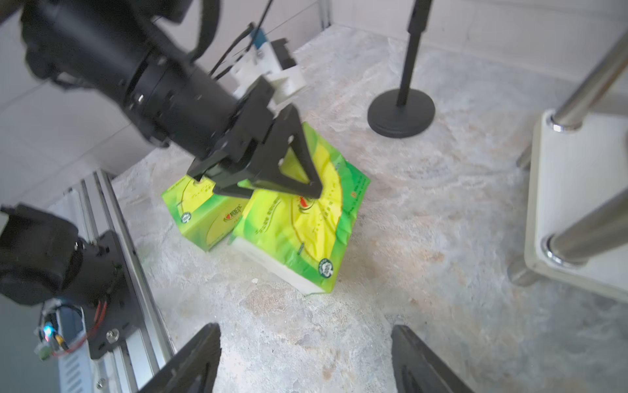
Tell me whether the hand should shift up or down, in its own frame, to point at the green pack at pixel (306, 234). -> down
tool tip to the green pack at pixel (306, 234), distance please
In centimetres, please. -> 10.9 cm
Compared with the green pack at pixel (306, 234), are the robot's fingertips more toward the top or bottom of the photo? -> bottom
